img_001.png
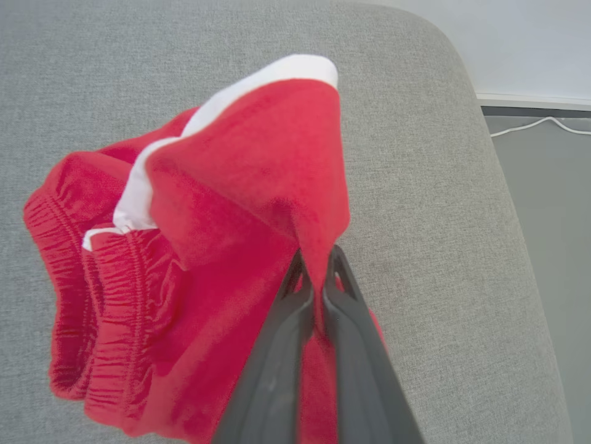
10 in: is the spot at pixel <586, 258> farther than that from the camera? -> Yes.
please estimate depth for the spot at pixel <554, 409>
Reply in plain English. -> I'd estimate 7.5 in.
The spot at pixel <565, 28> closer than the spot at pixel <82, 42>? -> No.
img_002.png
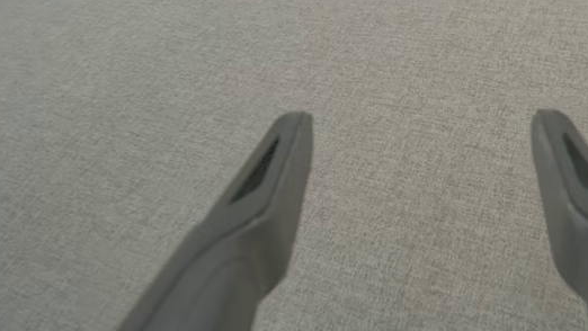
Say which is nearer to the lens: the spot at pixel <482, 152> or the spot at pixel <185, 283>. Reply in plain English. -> Closer: the spot at pixel <185, 283>
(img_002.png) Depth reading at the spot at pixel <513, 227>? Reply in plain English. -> It's about 6.8 in away.
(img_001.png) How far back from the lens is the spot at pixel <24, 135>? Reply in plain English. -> Roughly 8.0 in.
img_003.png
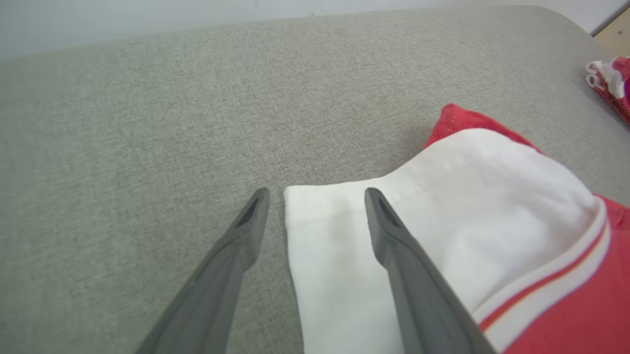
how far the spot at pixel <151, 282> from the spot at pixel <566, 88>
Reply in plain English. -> It comes to 13.2 in.
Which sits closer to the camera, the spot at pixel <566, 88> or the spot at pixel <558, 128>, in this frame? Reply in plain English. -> It's the spot at pixel <558, 128>.
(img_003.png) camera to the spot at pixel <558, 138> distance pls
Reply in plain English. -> Depth: 6.7 in.
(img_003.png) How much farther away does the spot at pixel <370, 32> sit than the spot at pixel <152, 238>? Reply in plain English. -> The spot at pixel <370, 32> is farther by 4.1 in.
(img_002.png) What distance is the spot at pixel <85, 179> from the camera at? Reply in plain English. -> Roughly 9.9 in.
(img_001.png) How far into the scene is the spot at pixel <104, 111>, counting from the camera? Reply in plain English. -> It's about 8.4 in away.
